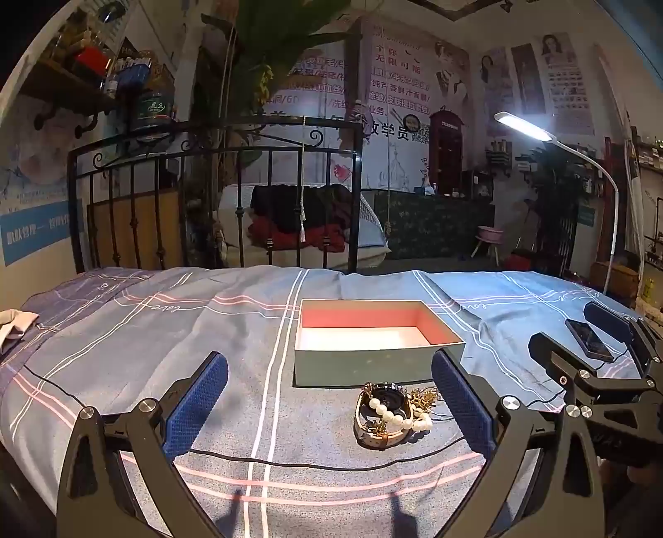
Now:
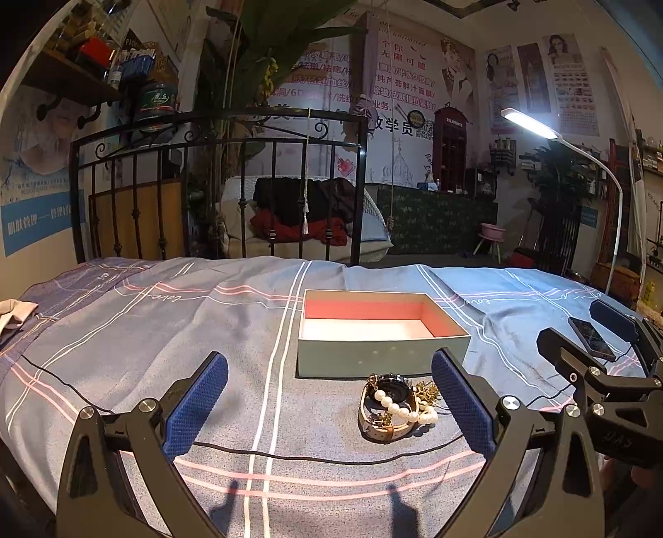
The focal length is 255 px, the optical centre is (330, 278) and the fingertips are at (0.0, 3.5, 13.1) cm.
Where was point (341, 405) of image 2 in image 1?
[337, 413]
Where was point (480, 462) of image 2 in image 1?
[474, 466]
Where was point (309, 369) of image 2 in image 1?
[306, 378]
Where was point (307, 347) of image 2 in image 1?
[303, 356]
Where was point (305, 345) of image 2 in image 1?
[301, 355]
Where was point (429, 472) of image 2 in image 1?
[423, 478]
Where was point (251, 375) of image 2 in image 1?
[249, 385]
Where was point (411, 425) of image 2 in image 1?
[405, 432]
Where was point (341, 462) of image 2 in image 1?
[337, 468]
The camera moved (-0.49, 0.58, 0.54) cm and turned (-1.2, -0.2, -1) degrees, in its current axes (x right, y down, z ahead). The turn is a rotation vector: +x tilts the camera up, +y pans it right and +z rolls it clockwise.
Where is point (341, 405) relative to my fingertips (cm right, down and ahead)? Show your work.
In image 1: (337, 413)
Lens distortion: too large to triangulate
Depth by eye ≈ 22.3 cm
Right of the camera ≈ 1.0 cm
Down from the camera ≈ 12.1 cm
Offset = (right, down, depth) - fingertips = (1.0, 12.1, 22.3) - (0.0, 3.5, 13.1) = (1.0, 8.6, 9.2) cm
Would the fingertips close on that exact spot? no
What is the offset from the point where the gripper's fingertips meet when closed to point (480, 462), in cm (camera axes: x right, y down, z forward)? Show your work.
In image 1: (474, 466)
Lens distortion: too large to triangulate
Depth by eye ≈ 13.8 cm
Right of the camera ≈ 12.1 cm
Down from the camera ≈ 14.8 cm
Offset = (right, down, depth) - fingertips = (12.1, 14.8, 13.8) - (0.0, 3.5, 13.1) = (12.1, 11.3, 0.7) cm
Would the fingertips close on that exact spot? no
